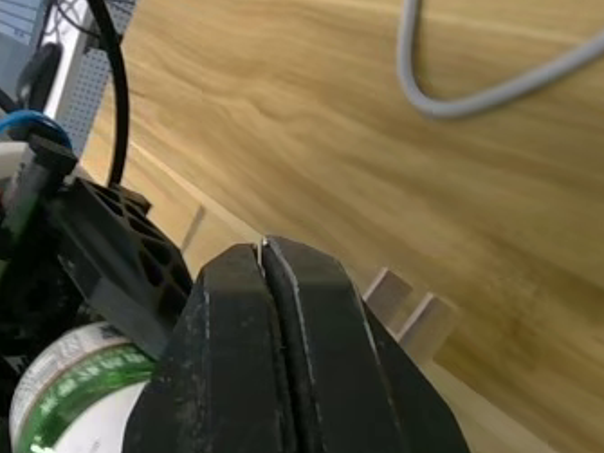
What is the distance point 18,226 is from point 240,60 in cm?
31.8

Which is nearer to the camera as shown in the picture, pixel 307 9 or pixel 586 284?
pixel 586 284

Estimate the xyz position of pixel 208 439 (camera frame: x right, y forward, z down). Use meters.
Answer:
(-0.008, 0.060, 0.018)

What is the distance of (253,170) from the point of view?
0.436 metres

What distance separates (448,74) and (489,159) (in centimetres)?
5.0

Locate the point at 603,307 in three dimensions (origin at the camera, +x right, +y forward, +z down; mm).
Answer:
(102, 258, 28)

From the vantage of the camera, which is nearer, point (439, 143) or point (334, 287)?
point (334, 287)

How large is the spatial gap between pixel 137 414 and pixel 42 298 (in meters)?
0.136

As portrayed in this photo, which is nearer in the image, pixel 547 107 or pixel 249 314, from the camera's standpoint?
pixel 249 314

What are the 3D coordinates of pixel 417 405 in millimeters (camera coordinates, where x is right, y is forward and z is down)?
(11, 70, 17)

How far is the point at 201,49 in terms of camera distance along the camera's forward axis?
526 mm

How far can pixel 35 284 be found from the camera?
0.619 ft

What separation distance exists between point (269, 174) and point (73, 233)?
0.256 metres

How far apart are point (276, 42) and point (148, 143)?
0.548ft

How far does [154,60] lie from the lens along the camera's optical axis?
58.4 cm

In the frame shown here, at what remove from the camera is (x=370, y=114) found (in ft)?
1.207

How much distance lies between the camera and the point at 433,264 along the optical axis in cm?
31.6

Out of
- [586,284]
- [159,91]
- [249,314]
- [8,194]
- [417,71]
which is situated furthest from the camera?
[159,91]

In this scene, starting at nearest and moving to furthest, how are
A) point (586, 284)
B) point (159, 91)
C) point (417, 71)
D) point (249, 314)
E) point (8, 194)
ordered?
point (249, 314), point (8, 194), point (586, 284), point (417, 71), point (159, 91)

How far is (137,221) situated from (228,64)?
0.323 meters

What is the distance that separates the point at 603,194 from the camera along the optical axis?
0.266 m

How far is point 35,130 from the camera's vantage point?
234 millimetres

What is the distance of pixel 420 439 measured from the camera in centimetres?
6.6
